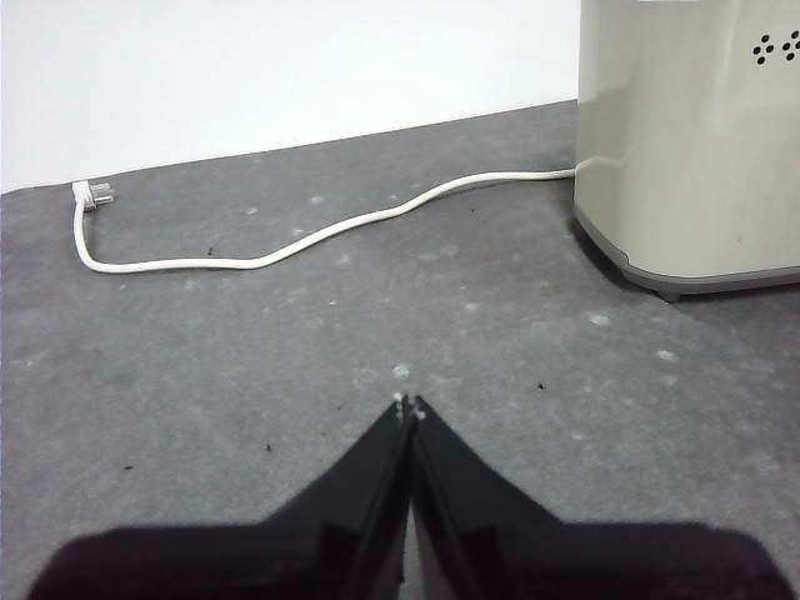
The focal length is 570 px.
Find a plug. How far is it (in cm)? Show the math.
Location: (95, 194)
Edge pixels: (75, 197), (113, 190)
Size in pixels = √((113 - 75)² + (197 - 190)²) = 39 px
Real size ≈ 4.0 cm
Distance from the camera = focal length × real size / size in pixels = 570 × 4.0 / 39 = 58.5 cm
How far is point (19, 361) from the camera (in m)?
0.378
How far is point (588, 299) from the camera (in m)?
0.359
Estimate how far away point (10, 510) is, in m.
0.272
